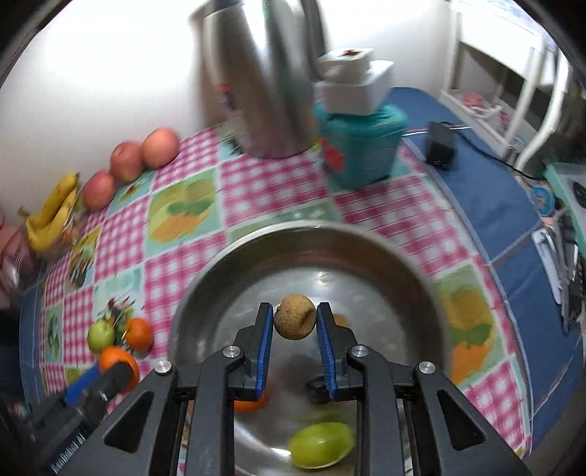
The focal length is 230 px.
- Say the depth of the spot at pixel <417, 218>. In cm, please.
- 22.0 centimeters
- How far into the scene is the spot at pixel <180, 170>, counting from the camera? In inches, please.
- 12.4 inches
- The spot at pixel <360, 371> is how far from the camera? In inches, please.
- 2.7 inches
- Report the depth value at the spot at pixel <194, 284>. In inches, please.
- 7.3 inches
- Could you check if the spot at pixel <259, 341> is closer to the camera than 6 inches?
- yep
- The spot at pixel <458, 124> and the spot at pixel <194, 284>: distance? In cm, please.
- 50.2 centimeters
